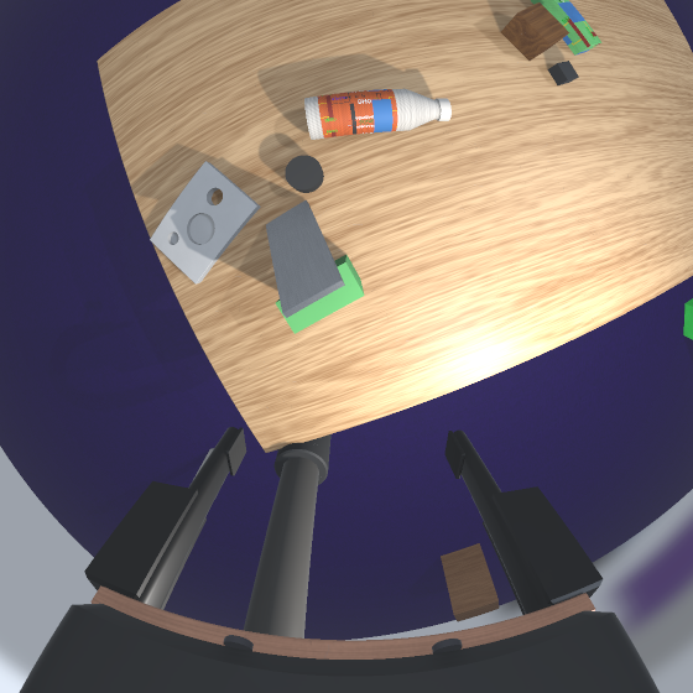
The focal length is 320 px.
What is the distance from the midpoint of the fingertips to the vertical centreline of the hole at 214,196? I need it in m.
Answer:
0.214
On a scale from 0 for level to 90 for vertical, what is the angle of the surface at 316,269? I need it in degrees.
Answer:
54
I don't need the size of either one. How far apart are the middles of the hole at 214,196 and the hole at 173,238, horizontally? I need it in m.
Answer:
0.081
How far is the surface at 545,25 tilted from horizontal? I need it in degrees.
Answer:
0
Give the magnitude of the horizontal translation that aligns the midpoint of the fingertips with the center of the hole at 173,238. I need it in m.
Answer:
0.248
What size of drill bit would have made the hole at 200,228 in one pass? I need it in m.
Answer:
0.042
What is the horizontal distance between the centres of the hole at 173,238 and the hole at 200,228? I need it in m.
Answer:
0.044
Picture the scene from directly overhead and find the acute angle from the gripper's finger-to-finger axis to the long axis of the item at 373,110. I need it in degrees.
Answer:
8
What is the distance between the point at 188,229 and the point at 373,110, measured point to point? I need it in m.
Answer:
0.273
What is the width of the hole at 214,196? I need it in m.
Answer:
0.024
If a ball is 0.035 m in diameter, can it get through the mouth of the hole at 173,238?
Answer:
Nope.
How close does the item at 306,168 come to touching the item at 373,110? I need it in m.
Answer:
0.022
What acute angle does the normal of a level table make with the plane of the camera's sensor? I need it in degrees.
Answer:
69
